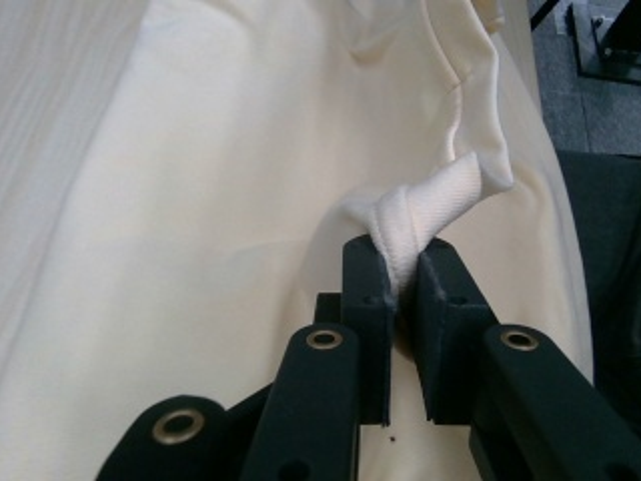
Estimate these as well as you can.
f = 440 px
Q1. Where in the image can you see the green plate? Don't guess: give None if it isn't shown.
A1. None

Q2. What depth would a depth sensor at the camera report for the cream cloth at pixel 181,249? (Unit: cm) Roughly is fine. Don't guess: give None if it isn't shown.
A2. 22 cm

